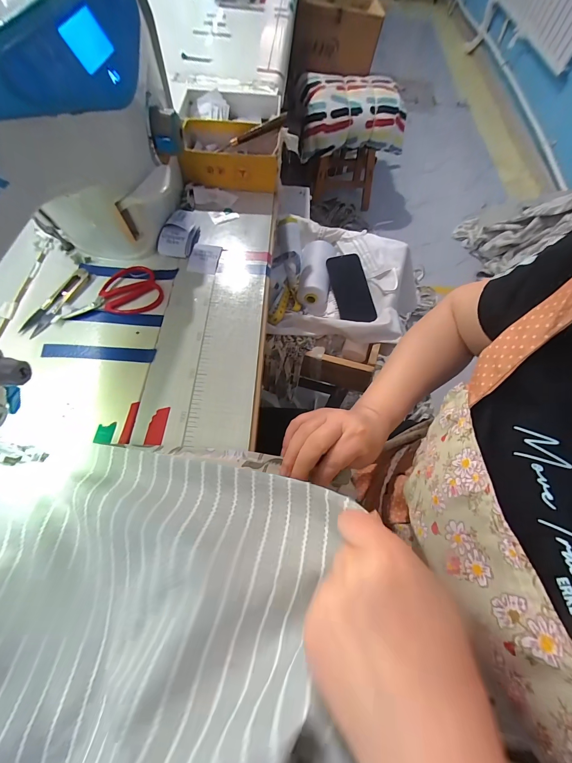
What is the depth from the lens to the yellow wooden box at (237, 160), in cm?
45.0
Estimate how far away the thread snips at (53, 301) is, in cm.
35.5
